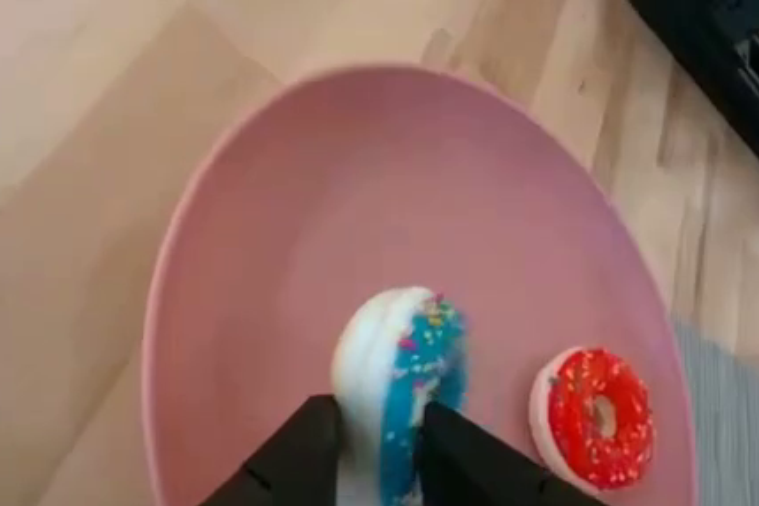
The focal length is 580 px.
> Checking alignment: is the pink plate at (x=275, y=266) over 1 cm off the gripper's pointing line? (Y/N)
Y
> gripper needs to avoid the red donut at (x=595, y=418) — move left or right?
left
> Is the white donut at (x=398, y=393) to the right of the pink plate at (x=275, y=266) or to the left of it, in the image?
right
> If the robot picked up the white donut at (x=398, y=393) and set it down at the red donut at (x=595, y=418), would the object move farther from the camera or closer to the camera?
farther
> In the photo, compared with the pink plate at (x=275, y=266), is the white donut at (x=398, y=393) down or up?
down
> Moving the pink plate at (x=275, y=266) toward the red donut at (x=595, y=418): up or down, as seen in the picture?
down
